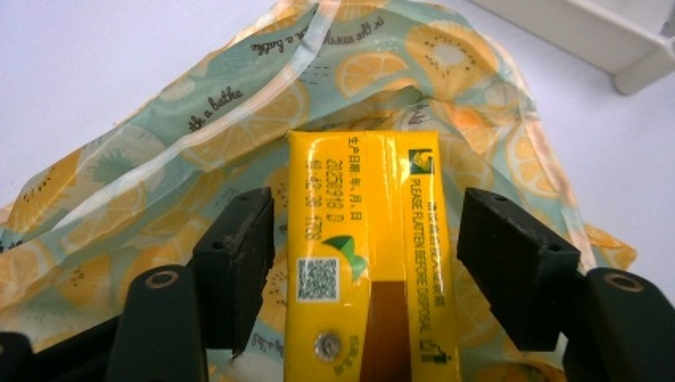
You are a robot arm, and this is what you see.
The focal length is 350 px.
- lens-to-yellow drink box at (370,255) distance: 6.9 cm
- lens-to-pixel (376,249) distance: 6.9 cm
- lens-to-pixel (561,15) distance: 19.7 cm
- lens-to-pixel (346,101) distance: 13.8 cm
- lens-to-pixel (358,255) distance: 6.9 cm
- lens-to-pixel (494,210) distance: 8.4 cm
